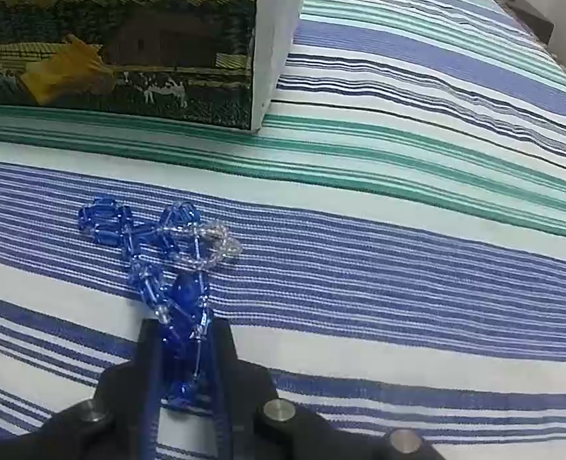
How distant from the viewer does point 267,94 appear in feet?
0.601

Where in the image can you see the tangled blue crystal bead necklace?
[165, 243]

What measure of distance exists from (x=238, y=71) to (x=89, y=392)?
13.7 cm

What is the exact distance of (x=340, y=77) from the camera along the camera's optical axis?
0.236 meters

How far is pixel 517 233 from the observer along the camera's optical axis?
0.173m

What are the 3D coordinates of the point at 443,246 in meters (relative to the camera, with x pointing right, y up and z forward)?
(0.067, -0.007, 0.162)

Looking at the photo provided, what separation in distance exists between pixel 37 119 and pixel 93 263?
10.4cm

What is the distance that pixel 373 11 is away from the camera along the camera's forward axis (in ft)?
1.074

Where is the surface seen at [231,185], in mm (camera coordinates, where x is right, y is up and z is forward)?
(-21, 18, 167)

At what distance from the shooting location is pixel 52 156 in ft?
0.542

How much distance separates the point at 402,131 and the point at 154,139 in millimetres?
127

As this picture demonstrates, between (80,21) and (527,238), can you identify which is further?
(527,238)

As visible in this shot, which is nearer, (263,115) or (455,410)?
(455,410)

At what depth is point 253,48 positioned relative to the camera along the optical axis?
159 millimetres

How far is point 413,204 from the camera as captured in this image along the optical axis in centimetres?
17.4

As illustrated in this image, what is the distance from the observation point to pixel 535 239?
0.568 feet

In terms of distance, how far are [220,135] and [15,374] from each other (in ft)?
0.442

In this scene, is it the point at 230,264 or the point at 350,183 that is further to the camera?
the point at 350,183
